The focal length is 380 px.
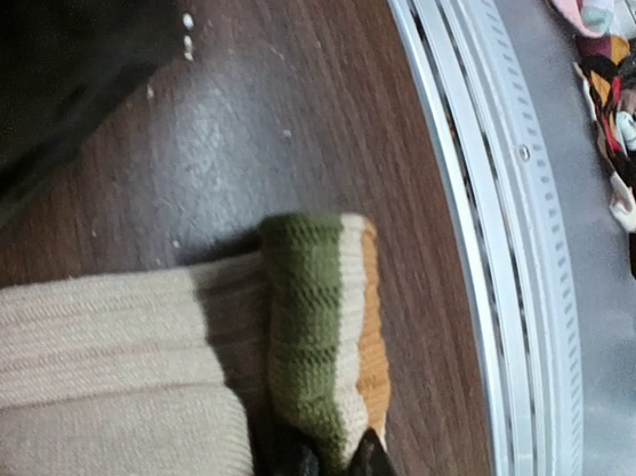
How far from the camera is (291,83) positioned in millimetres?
122

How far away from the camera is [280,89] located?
0.390ft

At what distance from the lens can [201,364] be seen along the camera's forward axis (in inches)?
3.45

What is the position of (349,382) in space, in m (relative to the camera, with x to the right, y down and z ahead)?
(0.007, 0.031, 0.079)

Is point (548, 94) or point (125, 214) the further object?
point (548, 94)

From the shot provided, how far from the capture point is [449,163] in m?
0.165

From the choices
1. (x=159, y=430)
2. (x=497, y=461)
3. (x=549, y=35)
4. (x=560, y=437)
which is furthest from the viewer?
(x=549, y=35)

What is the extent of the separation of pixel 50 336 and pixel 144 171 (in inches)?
1.84

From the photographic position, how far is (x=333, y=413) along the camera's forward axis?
2.98 inches

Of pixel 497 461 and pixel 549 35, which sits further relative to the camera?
pixel 549 35

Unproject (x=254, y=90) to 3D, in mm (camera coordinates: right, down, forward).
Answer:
(-20, -46, 113)

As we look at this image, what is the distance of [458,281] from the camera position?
0.158m

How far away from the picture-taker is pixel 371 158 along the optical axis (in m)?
0.138

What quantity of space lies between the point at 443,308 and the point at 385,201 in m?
0.051

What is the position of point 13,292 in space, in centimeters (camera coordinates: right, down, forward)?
(-6.8, 1.2, 6.7)

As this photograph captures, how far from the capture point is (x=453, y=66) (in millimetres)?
183

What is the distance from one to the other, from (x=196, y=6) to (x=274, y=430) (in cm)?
12.8

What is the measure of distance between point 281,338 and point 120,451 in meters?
0.045

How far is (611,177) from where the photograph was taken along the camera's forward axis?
0.328 metres

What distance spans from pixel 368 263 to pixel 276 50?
8.2cm

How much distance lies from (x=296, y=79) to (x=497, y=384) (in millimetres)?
165

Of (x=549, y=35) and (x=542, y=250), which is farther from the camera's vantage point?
(x=549, y=35)

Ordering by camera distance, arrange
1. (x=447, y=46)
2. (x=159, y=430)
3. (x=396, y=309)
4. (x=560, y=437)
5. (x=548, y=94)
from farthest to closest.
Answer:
1. (x=548, y=94)
2. (x=560, y=437)
3. (x=447, y=46)
4. (x=396, y=309)
5. (x=159, y=430)
